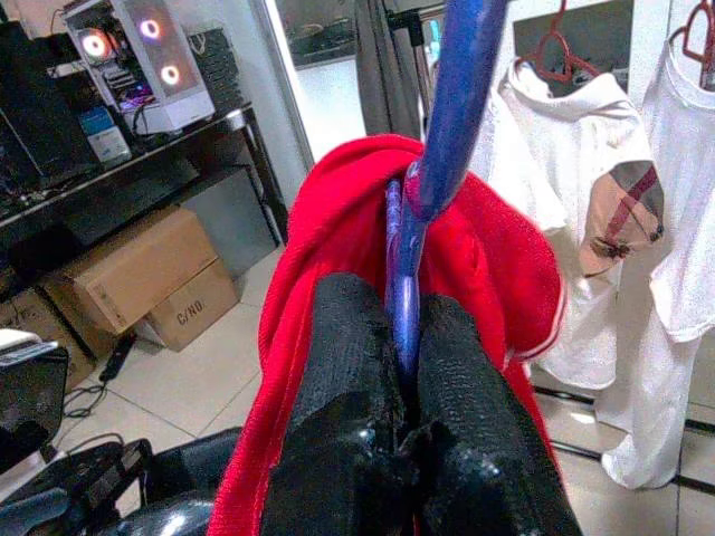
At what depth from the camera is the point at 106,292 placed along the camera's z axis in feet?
4.677

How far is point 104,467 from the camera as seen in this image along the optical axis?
0.566ft

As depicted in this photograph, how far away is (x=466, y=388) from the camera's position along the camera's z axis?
0.063 m

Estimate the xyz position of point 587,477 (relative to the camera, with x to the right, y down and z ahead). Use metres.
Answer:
(0.454, 0.426, 0.887)

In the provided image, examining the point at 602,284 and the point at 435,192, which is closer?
the point at 435,192

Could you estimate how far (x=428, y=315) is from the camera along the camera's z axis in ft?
0.267

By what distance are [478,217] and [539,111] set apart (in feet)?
1.946

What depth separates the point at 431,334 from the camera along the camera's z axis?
2.97 inches

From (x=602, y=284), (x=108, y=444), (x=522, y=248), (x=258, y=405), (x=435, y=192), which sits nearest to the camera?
(x=435, y=192)

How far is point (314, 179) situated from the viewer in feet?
0.444

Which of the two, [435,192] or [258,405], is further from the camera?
[258,405]

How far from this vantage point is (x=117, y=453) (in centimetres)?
18.3

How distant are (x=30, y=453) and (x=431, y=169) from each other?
177mm

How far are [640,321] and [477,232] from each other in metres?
0.676

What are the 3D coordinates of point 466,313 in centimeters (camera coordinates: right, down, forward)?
(2.0, 0.9, 8.2)

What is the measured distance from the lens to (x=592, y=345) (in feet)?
2.499

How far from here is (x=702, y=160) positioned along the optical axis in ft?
1.671

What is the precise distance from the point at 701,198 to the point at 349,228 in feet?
1.826

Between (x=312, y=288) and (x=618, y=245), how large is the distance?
56.7 cm

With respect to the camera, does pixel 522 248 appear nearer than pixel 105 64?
Yes

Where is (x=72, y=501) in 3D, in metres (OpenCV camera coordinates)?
(-0.097, 0.082, 0.153)

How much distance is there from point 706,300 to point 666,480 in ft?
1.589

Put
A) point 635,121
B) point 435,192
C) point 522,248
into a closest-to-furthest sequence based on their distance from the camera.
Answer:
point 435,192
point 522,248
point 635,121
